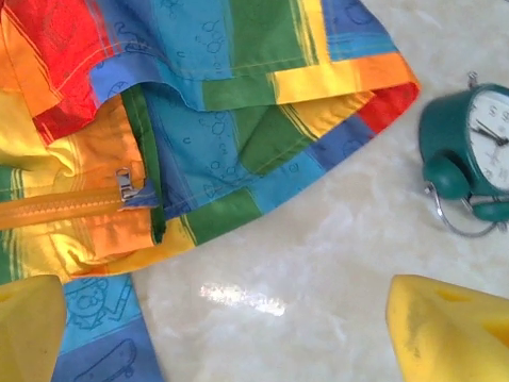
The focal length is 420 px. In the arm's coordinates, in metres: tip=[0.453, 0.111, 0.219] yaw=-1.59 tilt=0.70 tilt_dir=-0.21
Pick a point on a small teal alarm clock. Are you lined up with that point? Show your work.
Small teal alarm clock: pixel (492, 144)
Spot straight below the gripper: (177, 257)
Offset right in the image ≈ 0.223 m
Offset up in the image ≈ 0.078 m
Image right, in the arm's axes = (cos(yaw), sin(yaw)) = (cos(-1.59), sin(-1.59)) = (-0.019, -1.000)
Image up, in the arm's axes = (-sin(yaw), cos(yaw)) = (1.000, -0.019)
Move = offset right × image right + offset up × image up = 0.223 × (-0.019, -1.000) + 0.078 × (1.000, -0.019) = (0.074, -0.224) m
Goal = tip + move = (0.453, 0.111) + (0.074, -0.224) = (0.527, -0.113) m
Distance to move = √(0.074² + (-0.224)²) = 0.236 m
Lined up (within 0.02 m)? 0.236 ≥ 0.02, so no
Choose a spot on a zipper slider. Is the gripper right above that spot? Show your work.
Zipper slider: pixel (128, 192)
Spot straight below the gripper: (177, 257)
Offset right in the image ≈ -0.034 m
Offset up in the image ≈ 0.041 m
Image right, in the arm's axes = (cos(yaw), sin(yaw)) = (cos(-1.59), sin(-1.59)) = (-0.019, -1.000)
Image up, in the arm's axes = (-sin(yaw), cos(yaw)) = (1.000, -0.019)
Move = offset right × image right + offset up × image up = -0.034 × (-0.019, -1.000) + 0.041 × (1.000, -0.019) = (0.042, 0.033) m
Goal = tip + move = (0.453, 0.111) + (0.042, 0.033) = (0.495, 0.144) m
Distance to move = √(0.042² + 0.033²) = 0.053 m
Lined up (within 0.02 m)? 0.053 ≥ 0.02, so no
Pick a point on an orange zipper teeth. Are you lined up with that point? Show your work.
Orange zipper teeth: pixel (80, 203)
Spot straight below the gripper: (177, 257)
Offset right in the image ≈ -0.062 m
Offset up in the image ≈ 0.034 m
Image right, in the arm's axes = (cos(yaw), sin(yaw)) = (cos(-1.59), sin(-1.59)) = (-0.019, -1.000)
Image up, in the arm's axes = (-sin(yaw), cos(yaw)) = (1.000, -0.019)
Move = offset right × image right + offset up × image up = -0.062 × (-0.019, -1.000) + 0.034 × (1.000, -0.019) = (0.035, 0.061) m
Goal = tip + move = (0.453, 0.111) + (0.035, 0.061) = (0.488, 0.172) m
Distance to move = √(0.035² + 0.061²) = 0.070 m
Lined up (within 0.02 m)? 0.070 ≥ 0.02, so no
